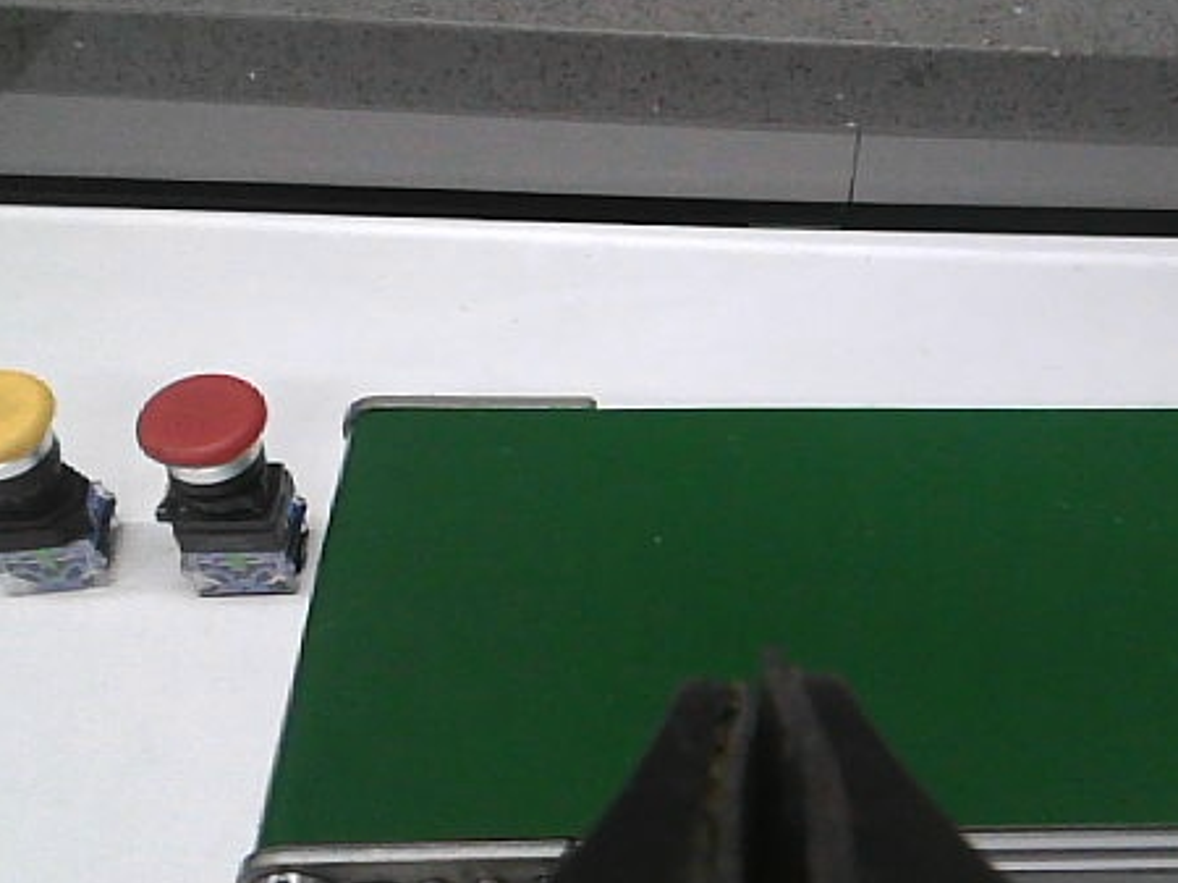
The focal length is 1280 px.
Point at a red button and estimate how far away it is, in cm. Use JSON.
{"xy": [205, 420], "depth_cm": 39.9}
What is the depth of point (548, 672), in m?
0.351
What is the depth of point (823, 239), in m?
0.594
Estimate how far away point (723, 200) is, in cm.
59.6
